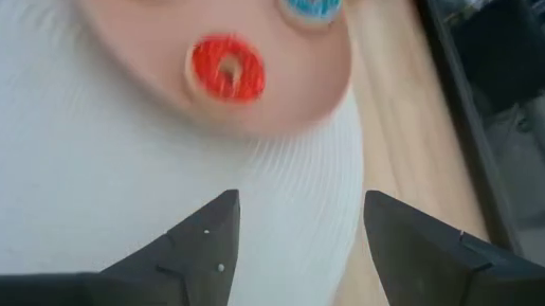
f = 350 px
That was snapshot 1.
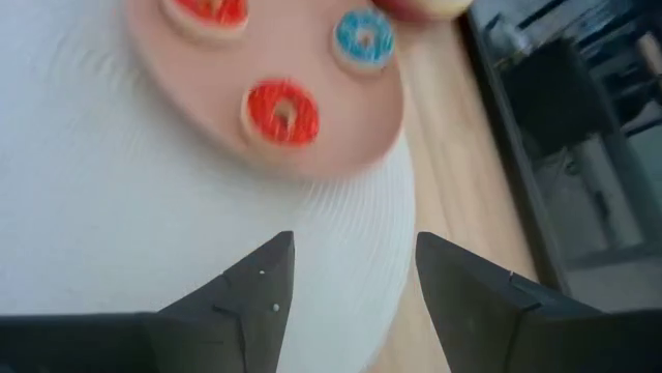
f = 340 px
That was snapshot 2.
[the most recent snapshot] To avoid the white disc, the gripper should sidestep right.
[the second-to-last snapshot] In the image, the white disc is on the left.
